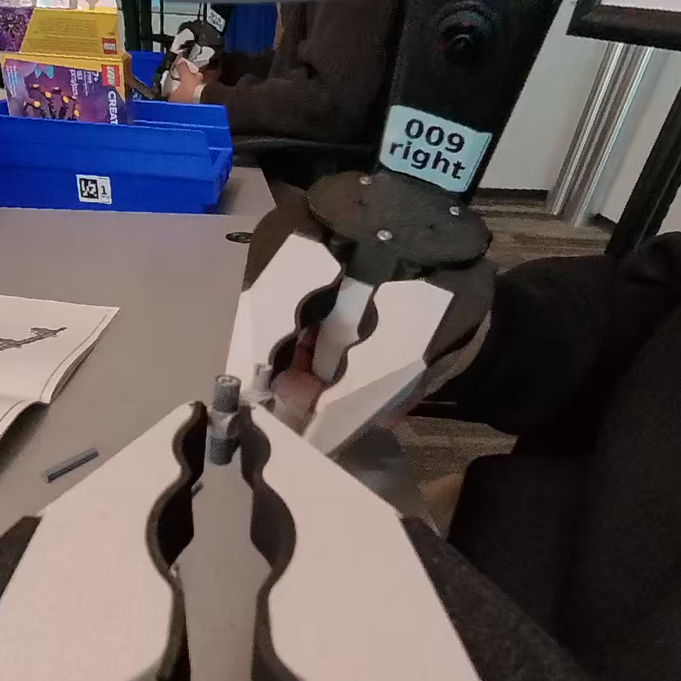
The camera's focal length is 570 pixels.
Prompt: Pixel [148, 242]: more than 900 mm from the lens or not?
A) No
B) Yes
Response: A

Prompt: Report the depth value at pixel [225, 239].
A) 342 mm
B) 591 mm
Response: B

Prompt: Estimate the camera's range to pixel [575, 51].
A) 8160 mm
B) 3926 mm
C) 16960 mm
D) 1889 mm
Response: B

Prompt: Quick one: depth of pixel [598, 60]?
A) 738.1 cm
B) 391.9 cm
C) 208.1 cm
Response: B

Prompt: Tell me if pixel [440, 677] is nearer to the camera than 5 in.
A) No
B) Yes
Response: B

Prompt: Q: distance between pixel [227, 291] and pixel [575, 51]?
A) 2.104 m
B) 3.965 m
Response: B

